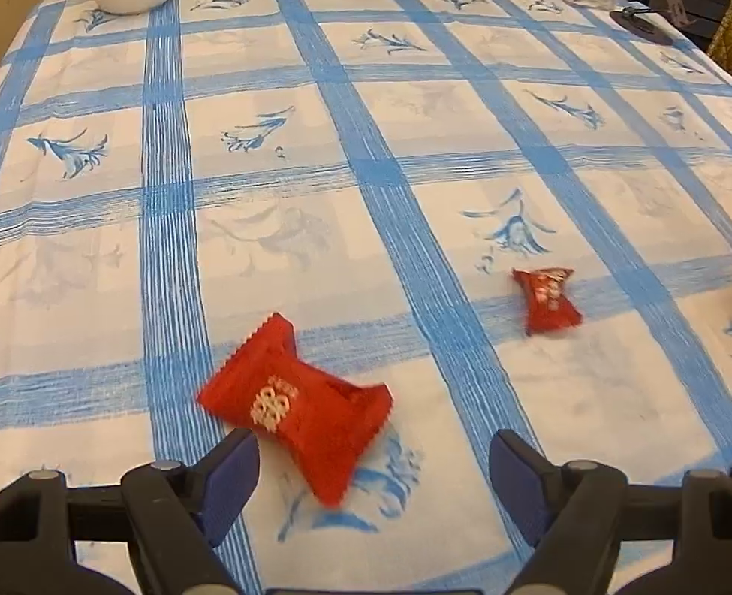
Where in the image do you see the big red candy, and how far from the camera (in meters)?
(296, 410), 0.186 meters

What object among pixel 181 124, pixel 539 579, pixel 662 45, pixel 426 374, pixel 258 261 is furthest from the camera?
pixel 662 45

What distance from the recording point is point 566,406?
225 millimetres

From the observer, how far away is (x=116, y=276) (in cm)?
24.3

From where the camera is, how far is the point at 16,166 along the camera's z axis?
28.5 cm

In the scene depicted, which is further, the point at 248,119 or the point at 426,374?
the point at 248,119

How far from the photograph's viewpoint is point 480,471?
20.3 centimetres

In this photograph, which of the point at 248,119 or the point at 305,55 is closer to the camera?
the point at 248,119

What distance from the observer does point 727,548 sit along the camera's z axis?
6.0 cm

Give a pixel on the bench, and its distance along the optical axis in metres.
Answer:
[240,188], 0.288 metres

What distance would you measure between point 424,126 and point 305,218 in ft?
0.386

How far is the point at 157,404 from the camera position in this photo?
0.205 m

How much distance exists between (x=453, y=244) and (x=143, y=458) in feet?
0.581

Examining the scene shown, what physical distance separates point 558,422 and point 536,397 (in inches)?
0.56

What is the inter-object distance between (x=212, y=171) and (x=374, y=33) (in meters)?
0.222

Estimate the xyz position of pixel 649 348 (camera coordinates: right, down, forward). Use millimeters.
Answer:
(139, 25, 250)

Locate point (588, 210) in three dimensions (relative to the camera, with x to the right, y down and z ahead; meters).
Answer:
(0.132, -0.052, 0.313)

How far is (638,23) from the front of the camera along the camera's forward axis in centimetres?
57.4

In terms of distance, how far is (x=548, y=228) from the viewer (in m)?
0.297
